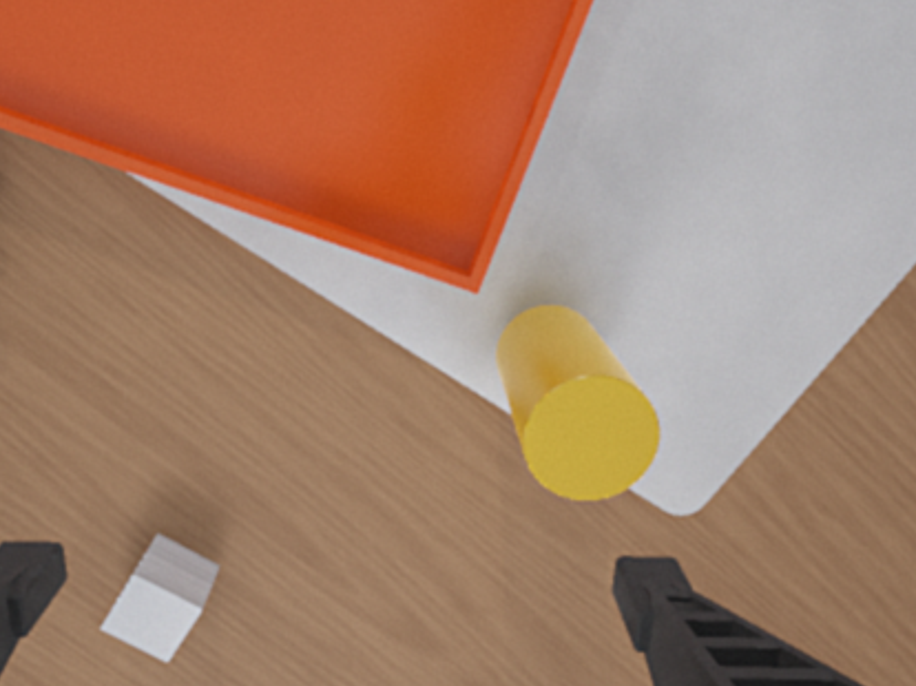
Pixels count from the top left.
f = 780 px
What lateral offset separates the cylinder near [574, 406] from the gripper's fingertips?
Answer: 0.060 meters to the right
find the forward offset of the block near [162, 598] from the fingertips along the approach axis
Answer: 0.159 meters
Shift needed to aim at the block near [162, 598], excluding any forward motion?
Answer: 0.091 meters to the left, then 0.122 meters down
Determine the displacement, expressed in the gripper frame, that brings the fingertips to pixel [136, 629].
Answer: 0.103 meters to the left, then 0.137 meters down, then 0.159 meters forward
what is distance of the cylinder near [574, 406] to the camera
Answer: 0.235 meters
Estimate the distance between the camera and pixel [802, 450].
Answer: 0.332 meters
